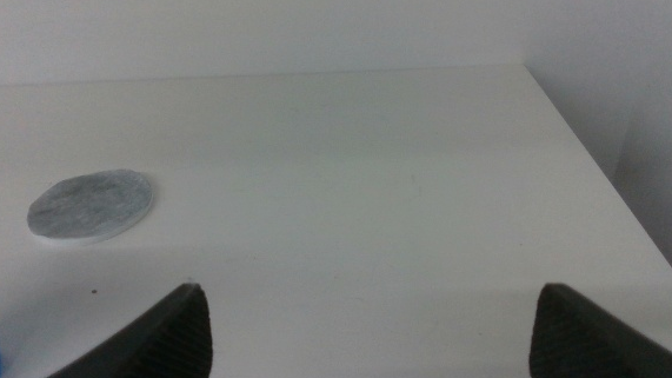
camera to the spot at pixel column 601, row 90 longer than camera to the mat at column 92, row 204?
Yes
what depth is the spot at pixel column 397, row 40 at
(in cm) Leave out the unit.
60
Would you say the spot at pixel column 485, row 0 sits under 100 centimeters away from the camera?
Yes
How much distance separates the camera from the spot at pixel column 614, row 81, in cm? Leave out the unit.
63
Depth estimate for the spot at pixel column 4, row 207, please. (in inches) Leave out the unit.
17
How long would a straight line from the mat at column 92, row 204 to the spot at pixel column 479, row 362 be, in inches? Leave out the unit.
12
